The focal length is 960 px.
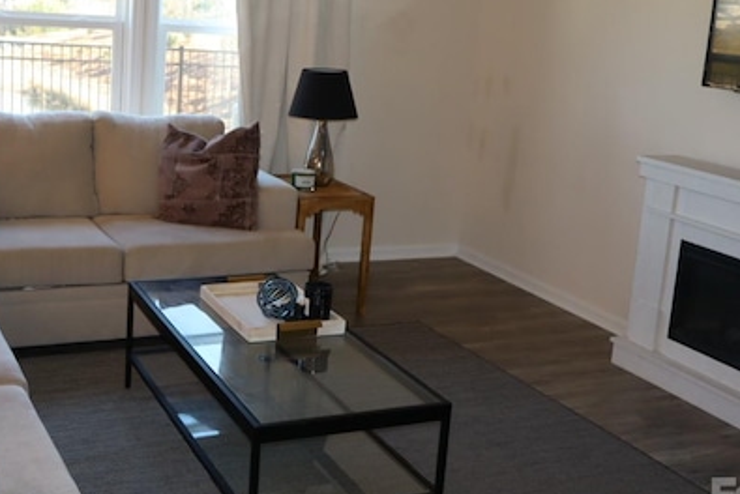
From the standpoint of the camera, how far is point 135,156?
14.4 ft

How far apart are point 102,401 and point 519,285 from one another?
8.90 feet

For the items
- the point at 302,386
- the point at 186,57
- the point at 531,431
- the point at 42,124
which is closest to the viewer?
the point at 302,386

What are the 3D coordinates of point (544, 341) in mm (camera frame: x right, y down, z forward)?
(813, 440, 4609)

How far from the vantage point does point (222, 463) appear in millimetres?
3048

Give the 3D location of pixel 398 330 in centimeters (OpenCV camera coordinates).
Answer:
(13, 39, 456)

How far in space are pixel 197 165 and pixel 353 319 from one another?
3.47ft

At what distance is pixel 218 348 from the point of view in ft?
9.74

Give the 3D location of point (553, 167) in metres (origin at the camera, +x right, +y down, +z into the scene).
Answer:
(0.98, -0.43, 5.22)

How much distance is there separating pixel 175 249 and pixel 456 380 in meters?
1.28

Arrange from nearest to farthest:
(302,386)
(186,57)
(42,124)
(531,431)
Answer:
(302,386) < (531,431) < (42,124) < (186,57)

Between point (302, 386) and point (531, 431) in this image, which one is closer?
point (302, 386)

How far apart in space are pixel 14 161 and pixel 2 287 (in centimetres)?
70

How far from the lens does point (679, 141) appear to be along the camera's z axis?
440cm

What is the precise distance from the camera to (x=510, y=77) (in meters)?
5.51

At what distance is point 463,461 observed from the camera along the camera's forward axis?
3.34 metres

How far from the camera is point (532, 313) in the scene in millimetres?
5019

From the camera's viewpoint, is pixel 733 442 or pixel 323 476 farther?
pixel 733 442

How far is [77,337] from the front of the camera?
12.8 ft

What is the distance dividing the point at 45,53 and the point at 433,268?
8.15ft

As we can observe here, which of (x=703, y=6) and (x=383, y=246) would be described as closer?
(x=703, y=6)

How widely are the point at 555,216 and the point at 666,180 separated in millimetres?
1117

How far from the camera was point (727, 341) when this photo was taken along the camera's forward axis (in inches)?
156
